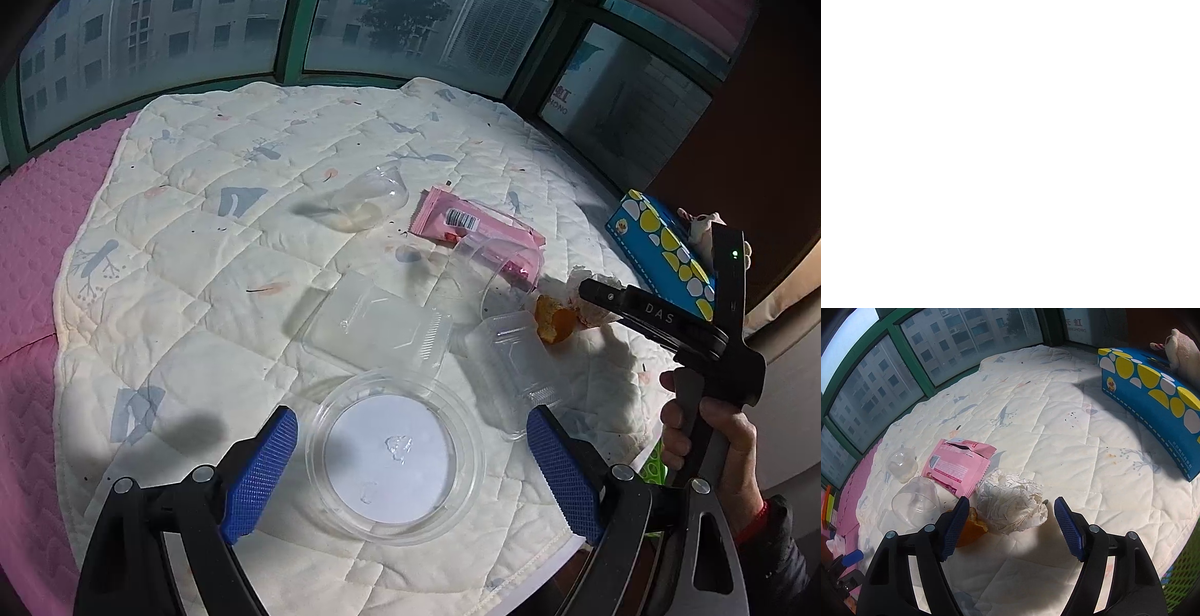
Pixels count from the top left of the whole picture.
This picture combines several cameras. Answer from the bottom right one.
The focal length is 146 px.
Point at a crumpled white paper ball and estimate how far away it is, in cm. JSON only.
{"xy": [1012, 504], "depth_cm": 10.1}
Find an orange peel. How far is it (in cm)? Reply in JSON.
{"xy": [972, 528], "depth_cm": 12.5}
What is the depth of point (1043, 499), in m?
0.139
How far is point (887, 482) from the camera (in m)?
0.254
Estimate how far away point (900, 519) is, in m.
0.180
